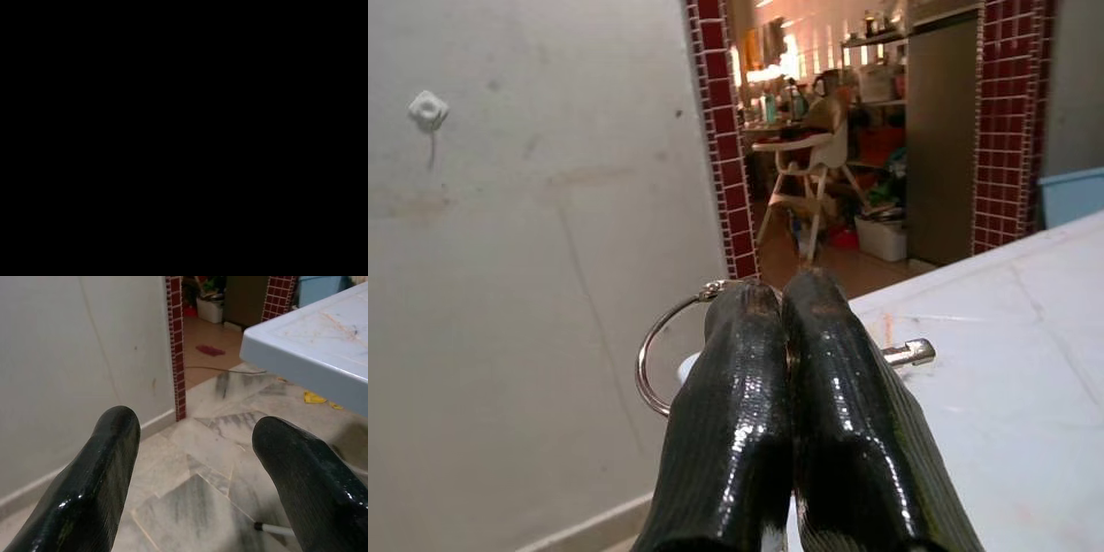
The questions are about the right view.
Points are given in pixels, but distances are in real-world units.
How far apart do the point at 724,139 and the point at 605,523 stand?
0.870 m

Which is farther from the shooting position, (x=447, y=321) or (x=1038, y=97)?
(x=1038, y=97)

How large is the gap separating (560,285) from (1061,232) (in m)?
0.792

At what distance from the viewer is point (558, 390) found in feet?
3.054

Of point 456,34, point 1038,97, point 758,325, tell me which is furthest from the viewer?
point 1038,97

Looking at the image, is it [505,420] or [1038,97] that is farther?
[1038,97]

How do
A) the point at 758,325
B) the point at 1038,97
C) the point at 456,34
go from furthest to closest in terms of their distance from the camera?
the point at 1038,97, the point at 456,34, the point at 758,325

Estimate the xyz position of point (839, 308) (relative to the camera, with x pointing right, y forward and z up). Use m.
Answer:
(0.017, 0.077, -0.006)

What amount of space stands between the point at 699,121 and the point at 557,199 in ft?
1.009

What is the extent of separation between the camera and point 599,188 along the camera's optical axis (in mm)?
877

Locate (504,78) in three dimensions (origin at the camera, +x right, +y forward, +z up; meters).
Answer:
(-0.400, 0.804, 0.328)

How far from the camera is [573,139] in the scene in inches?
33.35

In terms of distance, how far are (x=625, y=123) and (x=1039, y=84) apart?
110.6cm

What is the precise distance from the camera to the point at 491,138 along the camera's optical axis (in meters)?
0.813

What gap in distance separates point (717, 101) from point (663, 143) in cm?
13.2

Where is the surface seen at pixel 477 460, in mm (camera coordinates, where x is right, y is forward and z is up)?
(-499, 898, -371)

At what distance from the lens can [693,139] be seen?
0.916 metres

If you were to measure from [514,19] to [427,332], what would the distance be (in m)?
0.566

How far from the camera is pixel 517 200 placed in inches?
33.03

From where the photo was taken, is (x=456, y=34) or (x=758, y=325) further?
(x=456, y=34)

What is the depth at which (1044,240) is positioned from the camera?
48.8 centimetres

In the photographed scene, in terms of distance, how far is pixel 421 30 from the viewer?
77.0cm

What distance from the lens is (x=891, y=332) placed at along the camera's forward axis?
0.369 metres
